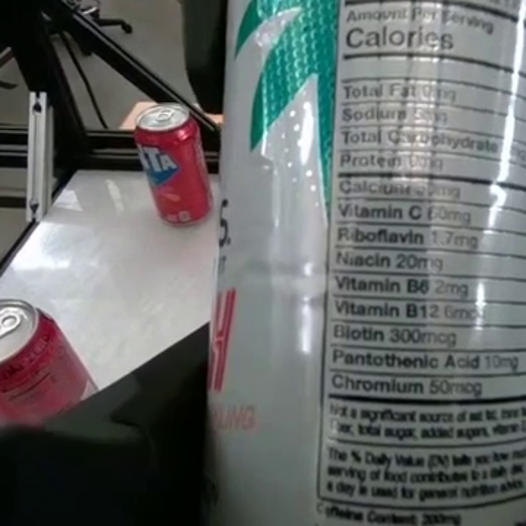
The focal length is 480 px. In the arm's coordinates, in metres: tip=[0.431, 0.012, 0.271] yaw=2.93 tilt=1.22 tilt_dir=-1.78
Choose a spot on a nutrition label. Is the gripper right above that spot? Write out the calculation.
Nutrition label: at (440, 292)
Where the gripper would land: (362, 343)
Error right in the picture ≈ 0.007 m
Error up in the picture ≈ -0.023 m (measured parallel to the ground, though from here the point appears above the landing spot)
Picture right, in the arm's axes = (cos(yaw), sin(yaw)) = (cos(2.93), sin(2.93)) = (-0.978, 0.210)
Picture up, in the arm's axes = (-sin(yaw), cos(yaw)) = (-0.210, -0.978)
Move = error right × picture right + error up × picture up = 0.007 × (-0.978, 0.210) + (-0.023) × (-0.210, -0.978) = (-0.002, 0.024) m
Target = tip + move = (0.431, 0.012) + (-0.002, 0.024) = (0.429, 0.036) m
Distance to move = √((-0.002)² + 0.024²) = 0.024 m
Lined up (within 0.02 m)? 0.024 ≥ 0.02, so no
